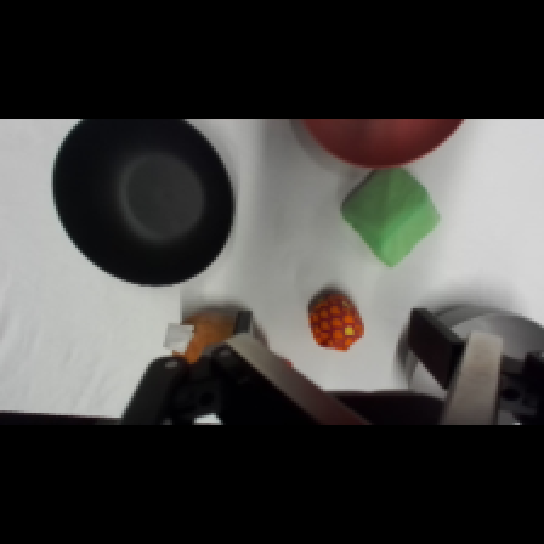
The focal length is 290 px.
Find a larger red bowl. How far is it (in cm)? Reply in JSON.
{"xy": [382, 137], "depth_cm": 32.6}
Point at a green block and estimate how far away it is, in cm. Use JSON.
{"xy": [389, 214], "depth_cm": 31.8}
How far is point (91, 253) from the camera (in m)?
0.310
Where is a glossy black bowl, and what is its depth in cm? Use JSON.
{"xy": [144, 200], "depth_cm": 34.9}
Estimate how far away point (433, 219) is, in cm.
33.3
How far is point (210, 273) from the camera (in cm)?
38.0
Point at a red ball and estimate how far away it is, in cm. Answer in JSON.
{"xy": [336, 321], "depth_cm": 34.7}
